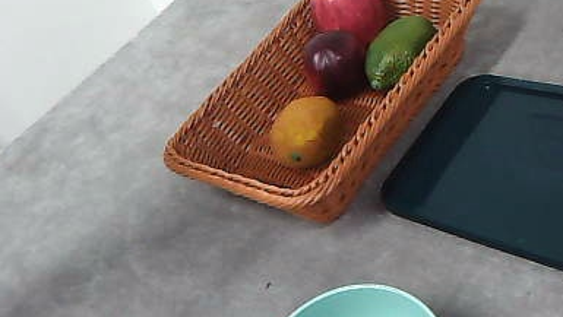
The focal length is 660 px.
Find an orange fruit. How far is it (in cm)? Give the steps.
Pixel: (306, 130)
Edges: (304, 97), (304, 168)
Span in the image = 168 − 97 = 71 px
Physical span ≈ 6.2 cm
Distance = focal length × physical span / span in the image = 660 × 6.2 / 71 = 57.6 cm
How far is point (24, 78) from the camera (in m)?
1.398
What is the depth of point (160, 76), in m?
0.807
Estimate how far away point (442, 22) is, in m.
0.629
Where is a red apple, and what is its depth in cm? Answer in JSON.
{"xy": [347, 3], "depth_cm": 62.3}
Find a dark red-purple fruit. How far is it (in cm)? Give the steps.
Pixel: (337, 65)
Edges: (304, 65), (363, 65)
Span in the image = 363 − 304 = 59 px
Physical span ≈ 5.3 cm
Distance = focal length × physical span / span in the image = 660 × 5.3 / 59 = 59.3 cm
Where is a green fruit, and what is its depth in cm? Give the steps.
Pixel: (401, 53)
Edges: (368, 81), (422, 17)
Span in the image = √((422 − 368)² + (81 − 17)²) = 84 px
Physical span ≈ 7.4 cm
Distance = focal length × physical span / span in the image = 660 × 7.4 / 84 = 58.1 cm
